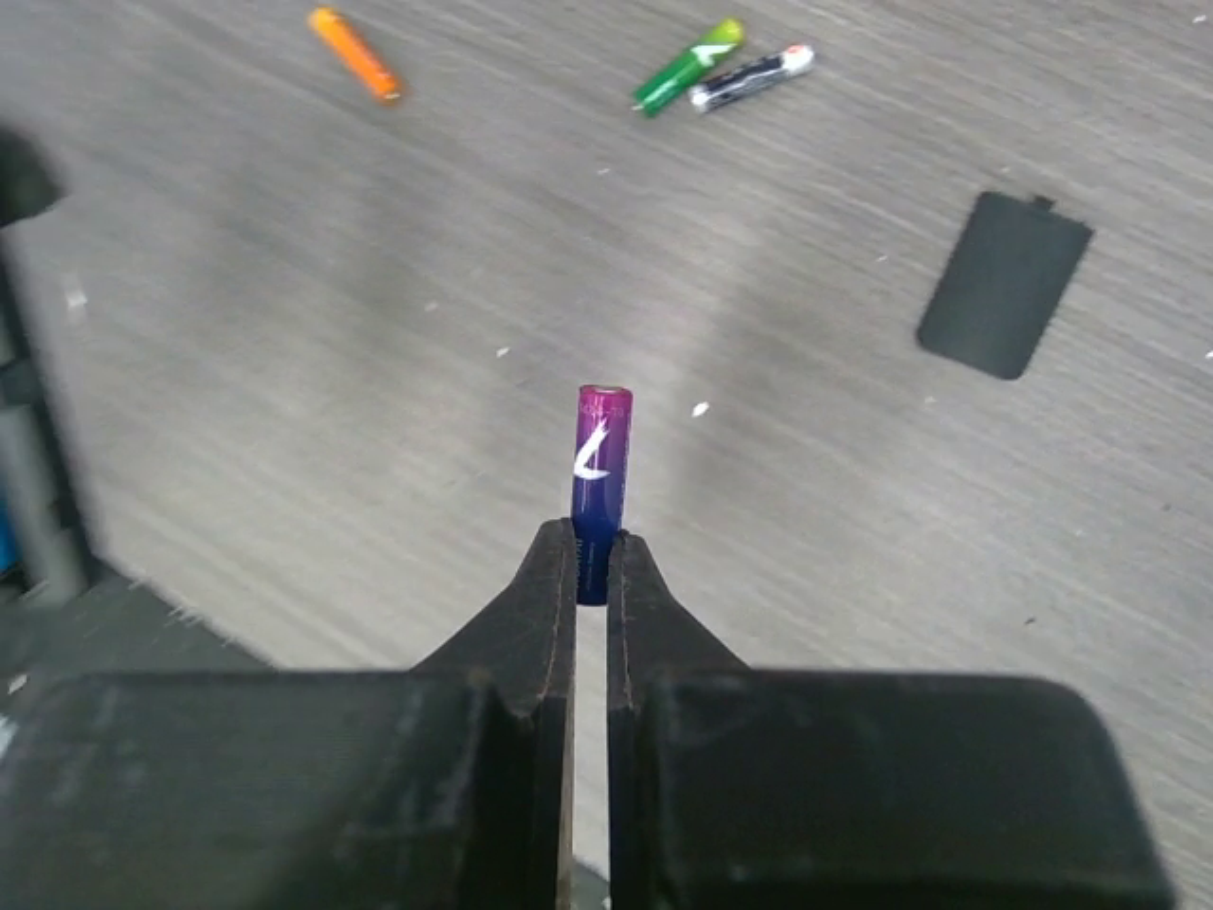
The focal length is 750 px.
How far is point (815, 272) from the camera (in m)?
0.266
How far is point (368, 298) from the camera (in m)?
0.299
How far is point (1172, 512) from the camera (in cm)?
25.4
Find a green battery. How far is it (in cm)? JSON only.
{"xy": [688, 67], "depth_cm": 25.7}
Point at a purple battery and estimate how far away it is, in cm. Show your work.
Position in the image: (603, 406)
Edges: (589, 604), (606, 387)
Span in the image = √((606 - 589)² + (604 - 387)²) = 218 px
Actual span ≈ 4.0 cm
Distance = focal length · actual span / span in the image = 750 · 4.0 / 218 = 13.8 cm
